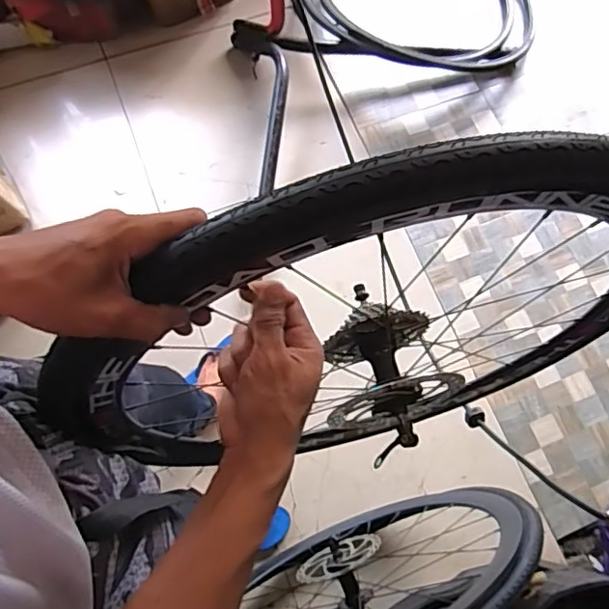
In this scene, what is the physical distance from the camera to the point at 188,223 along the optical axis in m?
0.373

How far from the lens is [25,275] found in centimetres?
34.7

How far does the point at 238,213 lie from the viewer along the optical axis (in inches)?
13.88

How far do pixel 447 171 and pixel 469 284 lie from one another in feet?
3.955

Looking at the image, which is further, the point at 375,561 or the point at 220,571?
the point at 375,561

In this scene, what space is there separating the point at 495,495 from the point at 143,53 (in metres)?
1.566

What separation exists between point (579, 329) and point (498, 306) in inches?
31.29

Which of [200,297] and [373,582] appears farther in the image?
[373,582]

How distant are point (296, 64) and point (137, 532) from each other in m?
1.415

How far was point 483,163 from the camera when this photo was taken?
34.6 cm

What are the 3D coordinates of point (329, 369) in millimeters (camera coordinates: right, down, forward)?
(31, 77, 675)

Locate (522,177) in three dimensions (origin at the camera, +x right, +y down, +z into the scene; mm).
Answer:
(141, -82, 363)

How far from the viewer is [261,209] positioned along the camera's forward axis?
0.346m

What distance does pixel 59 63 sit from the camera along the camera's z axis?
1747mm

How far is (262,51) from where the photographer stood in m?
1.671

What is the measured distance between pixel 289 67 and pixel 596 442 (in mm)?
1300

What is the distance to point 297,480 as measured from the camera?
52.07 inches

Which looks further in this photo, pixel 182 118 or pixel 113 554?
pixel 182 118

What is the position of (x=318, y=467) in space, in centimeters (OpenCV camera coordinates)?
(3.6, 38.7, 134.7)

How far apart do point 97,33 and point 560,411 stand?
1.683m

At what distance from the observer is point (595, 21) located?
178.5 cm

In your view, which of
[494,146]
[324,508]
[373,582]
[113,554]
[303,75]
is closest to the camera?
[494,146]

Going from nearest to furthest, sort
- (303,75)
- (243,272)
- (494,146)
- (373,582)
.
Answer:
(494,146) → (243,272) → (373,582) → (303,75)
